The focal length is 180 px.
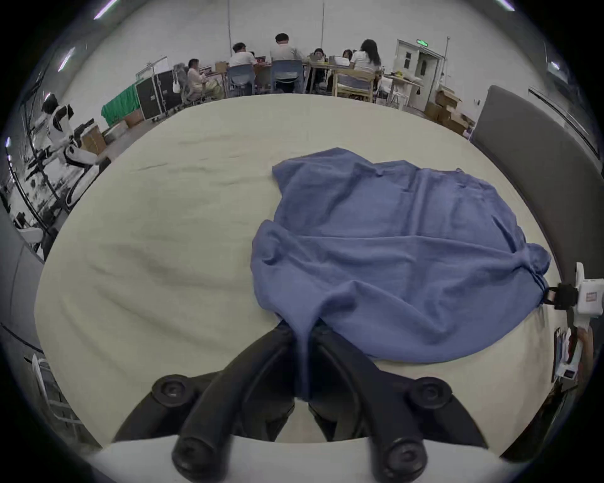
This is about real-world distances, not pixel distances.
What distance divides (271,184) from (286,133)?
22.4 centimetres

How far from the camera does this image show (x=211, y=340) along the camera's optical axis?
0.143m

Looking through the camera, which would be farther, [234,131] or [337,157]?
[234,131]

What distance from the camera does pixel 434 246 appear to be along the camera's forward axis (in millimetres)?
190

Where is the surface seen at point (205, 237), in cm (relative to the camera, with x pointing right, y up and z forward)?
(-12.6, 0.6, 21.1)

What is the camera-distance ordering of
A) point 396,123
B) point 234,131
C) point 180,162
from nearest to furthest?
point 180,162, point 234,131, point 396,123

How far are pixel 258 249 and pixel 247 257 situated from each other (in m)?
0.020

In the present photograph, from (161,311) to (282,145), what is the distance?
1.229 ft

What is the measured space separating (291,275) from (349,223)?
0.101 metres

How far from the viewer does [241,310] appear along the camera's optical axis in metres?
0.163

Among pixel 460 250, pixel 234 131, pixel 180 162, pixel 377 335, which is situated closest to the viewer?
pixel 377 335

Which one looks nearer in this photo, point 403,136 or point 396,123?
point 403,136

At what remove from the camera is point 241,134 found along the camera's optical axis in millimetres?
406

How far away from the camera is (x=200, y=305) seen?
16.1cm

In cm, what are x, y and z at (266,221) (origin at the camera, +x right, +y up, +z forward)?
(-4.4, 2.5, 21.3)

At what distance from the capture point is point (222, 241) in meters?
0.209

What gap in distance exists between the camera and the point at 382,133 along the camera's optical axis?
17.72 inches

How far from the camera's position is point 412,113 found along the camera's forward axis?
10.986 ft

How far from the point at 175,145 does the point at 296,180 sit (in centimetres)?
46.0

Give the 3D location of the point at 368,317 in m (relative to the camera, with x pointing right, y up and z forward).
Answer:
(0.063, -0.072, 0.153)

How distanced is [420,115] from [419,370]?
19.310 feet

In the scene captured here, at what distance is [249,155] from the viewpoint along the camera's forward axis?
1.079ft

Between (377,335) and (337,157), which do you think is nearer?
(377,335)
